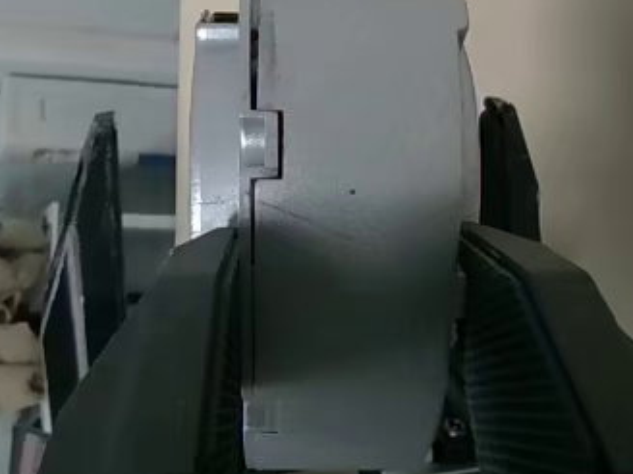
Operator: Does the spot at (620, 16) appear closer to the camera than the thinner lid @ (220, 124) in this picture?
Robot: nope
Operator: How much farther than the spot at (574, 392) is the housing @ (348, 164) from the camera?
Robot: 0.9in
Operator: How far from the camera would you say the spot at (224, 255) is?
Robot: 3.3in
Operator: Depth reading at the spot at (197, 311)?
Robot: 2.9in
